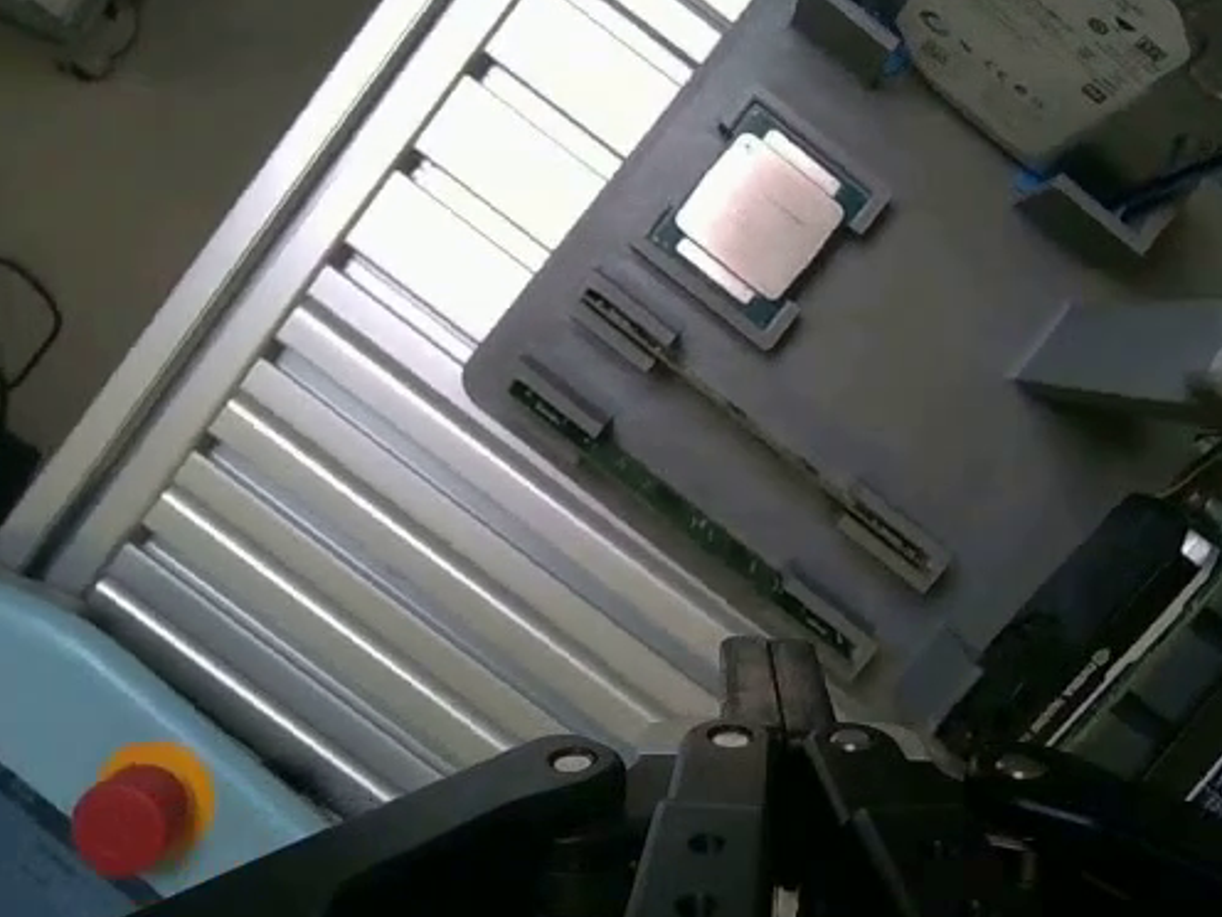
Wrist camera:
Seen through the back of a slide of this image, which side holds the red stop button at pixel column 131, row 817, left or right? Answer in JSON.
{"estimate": "right"}

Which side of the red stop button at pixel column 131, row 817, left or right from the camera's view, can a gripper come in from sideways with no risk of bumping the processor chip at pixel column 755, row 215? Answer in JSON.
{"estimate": "left"}

